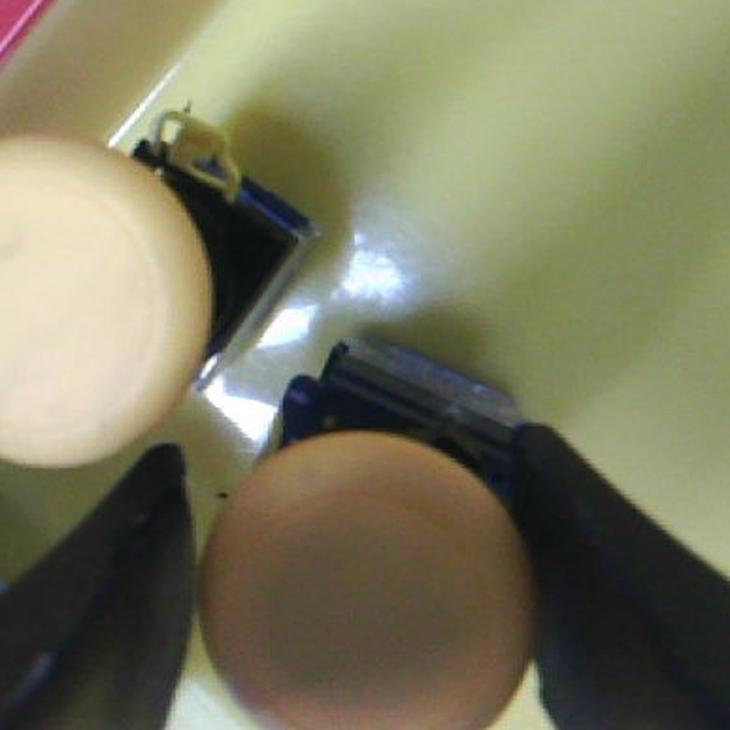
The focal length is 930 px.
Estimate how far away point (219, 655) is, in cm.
10.3
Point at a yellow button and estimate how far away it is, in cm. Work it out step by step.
Position in the image: (49, 272)
Edges: (50, 136), (50, 464)
Size in the image = 464 − 136 = 328 px
Physical size ≈ 3.9 cm
Depth = focal length × physical size ÷ size in the image = 930 × 3.9 ÷ 328 = 11.1 cm
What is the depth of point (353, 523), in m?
0.101
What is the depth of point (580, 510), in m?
0.093
